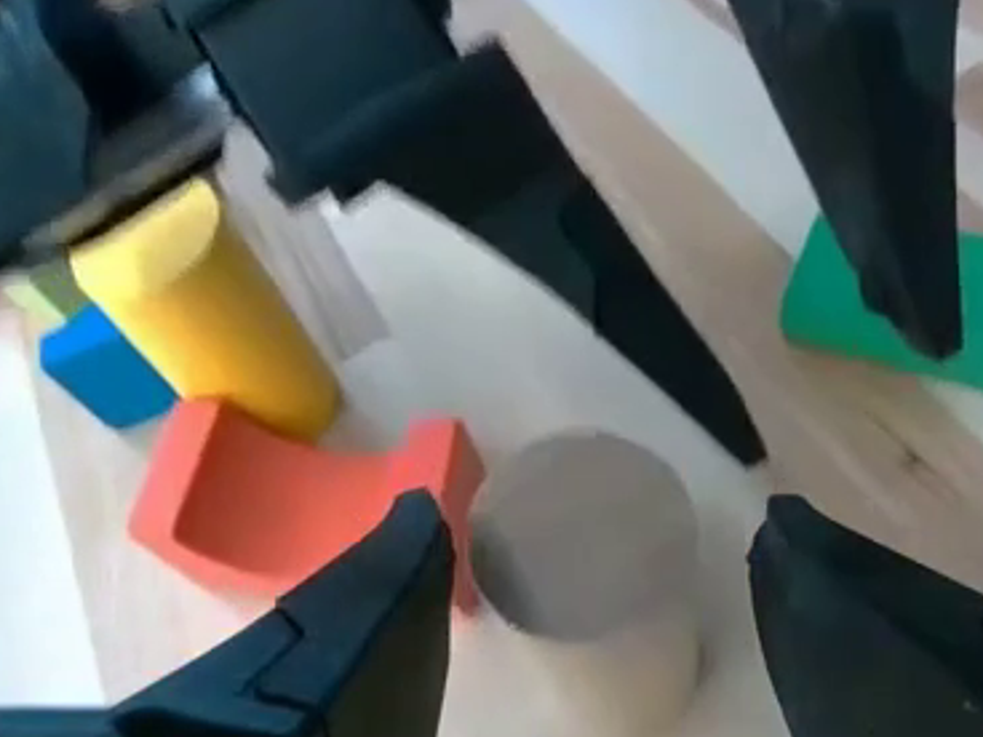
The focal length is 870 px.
Suppose the robot wants the blue block located at column 92, row 359 dead centre in its view. Should it rotate the camera right or left?
A: right
B: left
B: left
As the wrist camera sees it, which direction, left or right, brings the gripper toward contact with the yellow cylinder located at column 174, row 279?
A: right
B: left
B: left
To measure how far the yellow cylinder located at column 174, row 279 is from the gripper, holding the tape's zero end at the gripper, which way would the tape run as seen from the camera, left or right?
A: right
B: left
B: left
Measured horizontally, which side edge of the photo is a longer distance from the blue block located at column 92, row 359: right or left?
A: right
B: left
A: right
